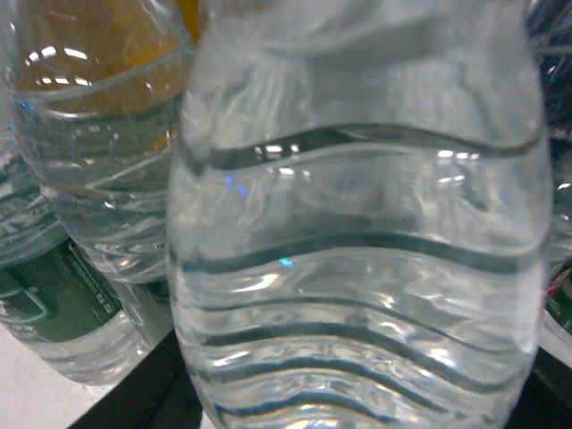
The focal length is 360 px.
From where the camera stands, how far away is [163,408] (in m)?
0.065

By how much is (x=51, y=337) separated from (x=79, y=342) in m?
0.012

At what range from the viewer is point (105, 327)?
0.538 ft

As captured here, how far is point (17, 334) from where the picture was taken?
0.511ft

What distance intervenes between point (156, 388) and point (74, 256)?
89mm

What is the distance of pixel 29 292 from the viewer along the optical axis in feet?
0.439

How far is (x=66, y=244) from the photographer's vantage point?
5.10 inches

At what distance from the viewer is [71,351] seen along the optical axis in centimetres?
17.0

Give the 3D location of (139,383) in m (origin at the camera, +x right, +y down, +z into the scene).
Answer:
(-0.030, 0.032, 0.069)

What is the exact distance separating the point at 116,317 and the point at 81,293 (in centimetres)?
2.6

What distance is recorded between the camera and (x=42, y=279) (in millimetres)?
132

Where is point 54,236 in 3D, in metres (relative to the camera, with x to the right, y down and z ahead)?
(-0.083, 0.005, 0.125)

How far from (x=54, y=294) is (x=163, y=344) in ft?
0.280

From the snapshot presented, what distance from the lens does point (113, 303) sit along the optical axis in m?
0.160

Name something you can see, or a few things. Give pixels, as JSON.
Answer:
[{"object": "bottle", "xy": [357, 268]}]
